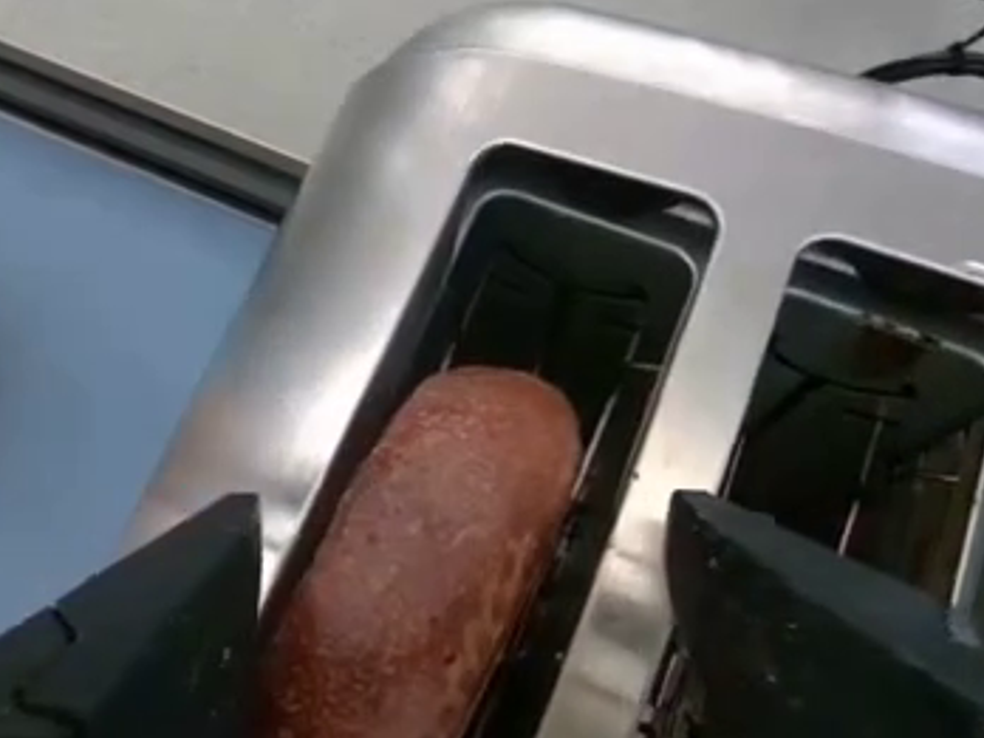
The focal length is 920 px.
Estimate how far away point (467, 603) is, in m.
0.099
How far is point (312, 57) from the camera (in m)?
1.306
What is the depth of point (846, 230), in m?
0.115
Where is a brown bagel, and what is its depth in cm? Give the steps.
Position in the image: (411, 606)
Opposite edges: (294, 586), (489, 683)
Span in pixels = √((489 − 294)² + (683 − 586)²) = 218 px
Physical span ≈ 2.4 cm
Depth = focal length × physical span ÷ span in pixels = 920 × 2.4 ÷ 218 = 10.1 cm
